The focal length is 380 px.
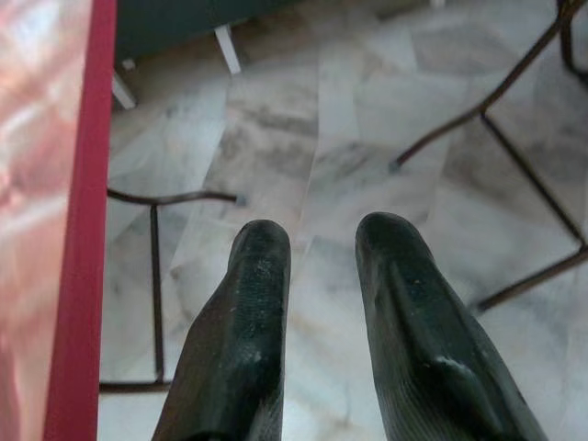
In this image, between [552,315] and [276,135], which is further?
[276,135]

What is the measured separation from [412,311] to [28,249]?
0.130 m

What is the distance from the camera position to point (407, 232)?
0.085 meters

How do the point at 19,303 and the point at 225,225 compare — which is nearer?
the point at 19,303

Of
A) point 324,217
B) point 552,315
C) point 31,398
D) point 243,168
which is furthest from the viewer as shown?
point 243,168

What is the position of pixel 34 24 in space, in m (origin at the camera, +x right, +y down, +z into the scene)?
(-0.147, -0.108, 0.204)

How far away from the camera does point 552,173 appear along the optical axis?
86.3cm

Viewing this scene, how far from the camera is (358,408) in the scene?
715mm

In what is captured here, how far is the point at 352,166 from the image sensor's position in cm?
101.1

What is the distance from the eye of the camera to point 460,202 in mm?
876

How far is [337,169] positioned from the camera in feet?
3.339

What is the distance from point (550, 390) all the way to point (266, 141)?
0.921m

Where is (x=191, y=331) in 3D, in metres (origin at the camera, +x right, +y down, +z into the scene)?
(-0.019, 0.020, 0.064)

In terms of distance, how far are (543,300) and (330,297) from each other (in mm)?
438

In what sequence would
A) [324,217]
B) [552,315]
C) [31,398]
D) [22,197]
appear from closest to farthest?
[31,398] → [22,197] → [552,315] → [324,217]

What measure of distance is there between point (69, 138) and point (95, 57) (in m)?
0.064

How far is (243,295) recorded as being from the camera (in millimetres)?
64

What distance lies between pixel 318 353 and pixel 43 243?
725 mm

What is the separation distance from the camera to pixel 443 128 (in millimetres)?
855

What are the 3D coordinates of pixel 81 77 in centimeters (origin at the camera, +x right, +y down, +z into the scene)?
(-10.1, -6.6, 17.1)

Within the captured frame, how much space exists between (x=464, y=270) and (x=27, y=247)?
82.3 cm

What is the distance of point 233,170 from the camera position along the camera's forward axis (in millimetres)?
1113

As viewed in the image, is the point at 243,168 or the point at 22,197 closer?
the point at 22,197
